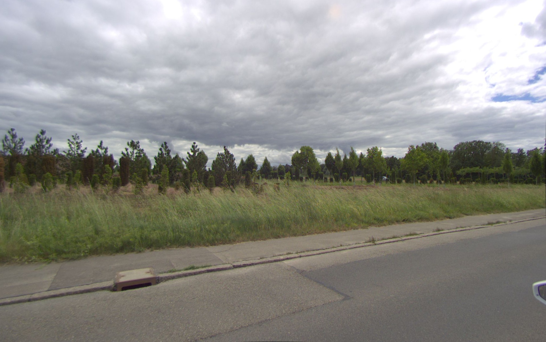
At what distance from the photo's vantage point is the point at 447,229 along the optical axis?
8.15m

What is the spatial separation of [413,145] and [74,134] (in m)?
39.8

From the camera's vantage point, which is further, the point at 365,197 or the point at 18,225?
the point at 365,197

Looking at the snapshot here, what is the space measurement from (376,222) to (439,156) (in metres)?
31.7

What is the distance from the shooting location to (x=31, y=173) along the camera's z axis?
2167cm

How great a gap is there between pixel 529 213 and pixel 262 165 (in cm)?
4607

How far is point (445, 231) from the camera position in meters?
7.85

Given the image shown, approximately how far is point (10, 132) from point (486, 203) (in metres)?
39.1

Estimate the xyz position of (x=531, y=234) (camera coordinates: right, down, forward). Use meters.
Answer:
(6.90, 1.58, 7.55)

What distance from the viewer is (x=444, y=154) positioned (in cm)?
3485

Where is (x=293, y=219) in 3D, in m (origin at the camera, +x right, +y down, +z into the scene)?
(0.51, 1.27, 8.04)

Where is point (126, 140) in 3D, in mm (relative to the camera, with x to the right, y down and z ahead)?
(-14480, -3036, 27300)

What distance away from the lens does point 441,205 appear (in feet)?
38.8

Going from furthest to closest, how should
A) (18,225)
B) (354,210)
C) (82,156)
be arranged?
(82,156) > (354,210) > (18,225)

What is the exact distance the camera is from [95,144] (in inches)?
1066

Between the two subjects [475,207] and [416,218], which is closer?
[416,218]

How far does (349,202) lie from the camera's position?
936cm

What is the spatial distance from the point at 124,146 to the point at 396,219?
2640 centimetres

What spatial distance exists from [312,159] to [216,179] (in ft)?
45.0

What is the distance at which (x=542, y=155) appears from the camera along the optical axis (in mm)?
37735

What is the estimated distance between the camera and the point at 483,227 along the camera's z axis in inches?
339

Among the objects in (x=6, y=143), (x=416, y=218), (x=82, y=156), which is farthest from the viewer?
(x=6, y=143)
